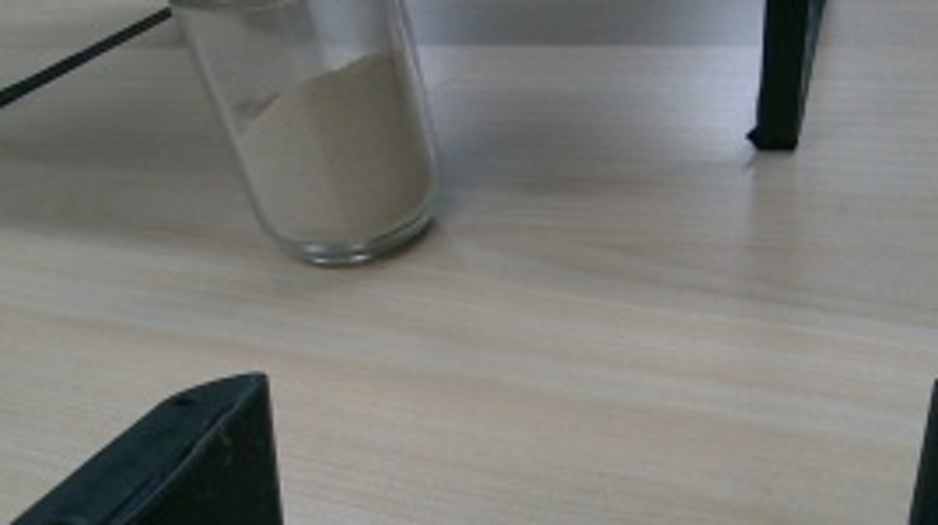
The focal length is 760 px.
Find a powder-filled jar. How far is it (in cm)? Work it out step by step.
Position in the image: (313, 103)
Opposite edges: (215, 108), (418, 69)
Apparent size = sqrt((418 - 215)^2 + (108 - 69)^2) = 207 px
True size: about 5.8 cm
Distance = focal length * true size / apparent size = 760 * 5.8 / 207 = 21.3 cm
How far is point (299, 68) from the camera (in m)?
0.202
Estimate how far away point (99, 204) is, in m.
0.292
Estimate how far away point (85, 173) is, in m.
0.315
